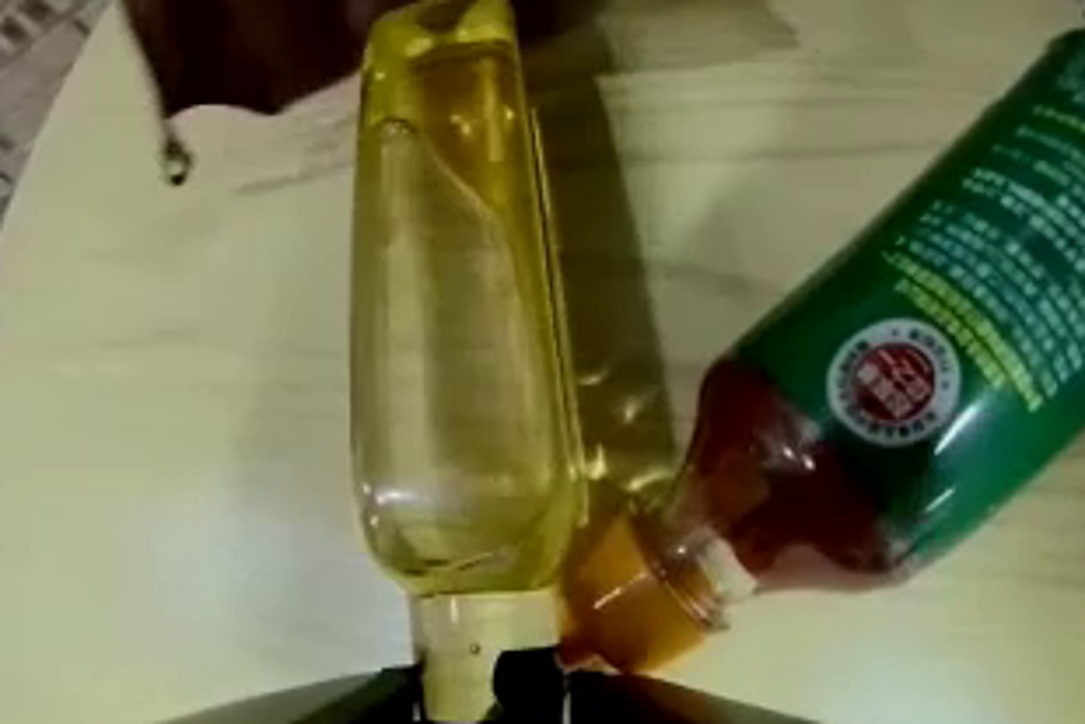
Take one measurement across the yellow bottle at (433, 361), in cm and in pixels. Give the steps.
Actual size ~ 3.9 cm
Edges: (352, 371), (561, 347)
Size in pixels = sqrt((561 - 352)**2 + (371 - 347)**2) = 210 px
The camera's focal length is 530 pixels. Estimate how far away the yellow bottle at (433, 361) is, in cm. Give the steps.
Depth = focal length * actual size / size in pixels = 530 * 3.9 / 210 = 9.8 cm
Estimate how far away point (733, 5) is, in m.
0.15
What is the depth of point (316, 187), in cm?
18.7
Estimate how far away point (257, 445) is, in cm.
17.4
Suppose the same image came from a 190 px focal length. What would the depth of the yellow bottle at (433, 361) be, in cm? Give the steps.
Depth = focal length * actual size / size in pixels = 190 * 3.9 / 210 = 3.5 cm
